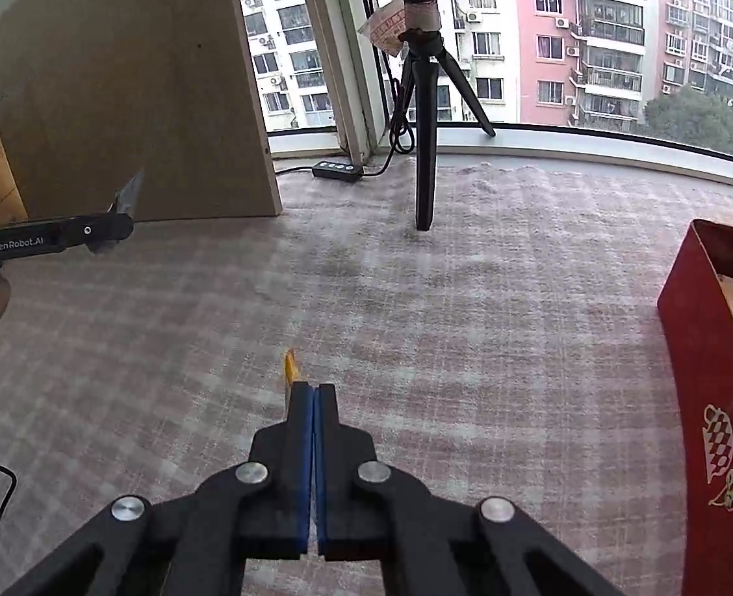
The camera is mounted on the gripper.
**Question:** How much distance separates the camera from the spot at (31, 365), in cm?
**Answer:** 32.7

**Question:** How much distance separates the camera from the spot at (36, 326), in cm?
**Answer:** 37.1

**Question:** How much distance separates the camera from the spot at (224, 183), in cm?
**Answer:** 42.0

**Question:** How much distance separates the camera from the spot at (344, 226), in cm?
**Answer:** 39.7

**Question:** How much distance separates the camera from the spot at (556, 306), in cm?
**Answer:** 29.8

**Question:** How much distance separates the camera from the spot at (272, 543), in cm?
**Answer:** 6.5

